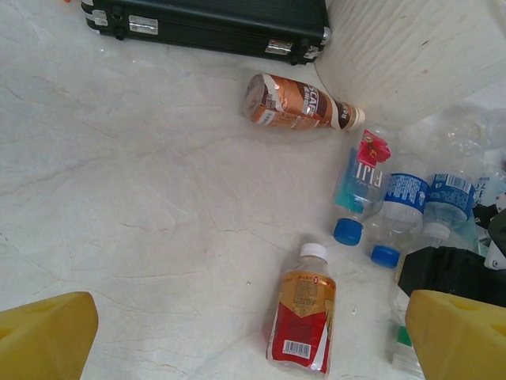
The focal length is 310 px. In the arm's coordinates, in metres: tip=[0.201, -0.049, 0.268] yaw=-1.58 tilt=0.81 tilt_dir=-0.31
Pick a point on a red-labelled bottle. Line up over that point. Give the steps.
Red-labelled bottle: pixel (300, 321)
Where the gripper would land: (177, 297)
Offset right in the picture ≈ 0.111 m
Offset up in the picture ≈ -0.022 m
Picture right, in the arm's axes = (cos(yaw), sin(yaw)) = (cos(-1.58), sin(-1.58)) = (-0.009, -1.000)
Picture up, in the arm's axes = (-sin(yaw), cos(yaw)) = (1.000, -0.009)
Move = offset right · picture right + offset up · picture up = 0.111 · (-0.009, -1.000) + (-0.022) · (1.000, -0.009) = (-0.023, -0.111) m
Target = tip + move = (0.201, -0.049) + (-0.023, -0.111) = (0.178, -0.160) m
Distance to move = √((-0.023)² + (-0.111)²) = 0.113 m
Already lined up (within 0.02 m)? 0.113 ≥ 0.02, so no
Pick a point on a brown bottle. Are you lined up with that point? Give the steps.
Brown bottle: pixel (292, 101)
Where the gripper would land: (177, 297)
Offset right in the picture ≈ 0.112 m
Offset up in the picture ≈ 0.215 m
Picture right, in the arm's axes = (cos(yaw), sin(yaw)) = (cos(-1.58), sin(-1.58)) = (-0.009, -1.000)
Picture up, in the arm's axes = (-sin(yaw), cos(yaw)) = (1.000, -0.009)
Move = offset right · picture right + offset up · picture up = 0.112 · (-0.009, -1.000) + 0.215 · (1.000, -0.009) = (0.214, -0.114) m
Target = tip + move = (0.201, -0.049) + (0.214, -0.114) = (0.415, -0.163) m
Distance to move = √(0.214² + (-0.114)²) = 0.242 m
Lined up (within 0.02 m)? 0.242 ≥ 0.02, so no
